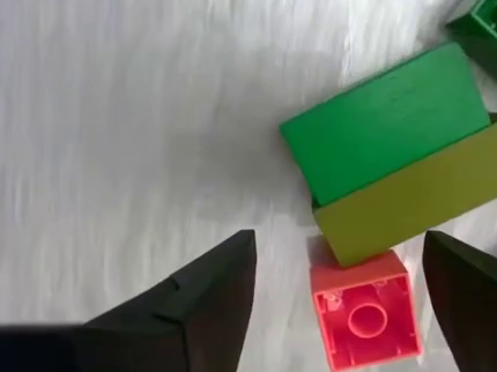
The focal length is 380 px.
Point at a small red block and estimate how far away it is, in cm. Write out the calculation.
Pixel: (365, 312)
Edge pixels: (357, 266), (375, 364)
Size in the image = sqrt((375 - 357)^2 + (364 - 266)^2) = 100 px
Actual size: about 3.5 cm
Depth = focal length * actual size / size in the image = 380 * 3.5 / 100 = 13.3 cm
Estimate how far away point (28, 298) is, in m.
0.15
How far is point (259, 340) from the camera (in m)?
0.15
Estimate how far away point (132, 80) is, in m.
0.13
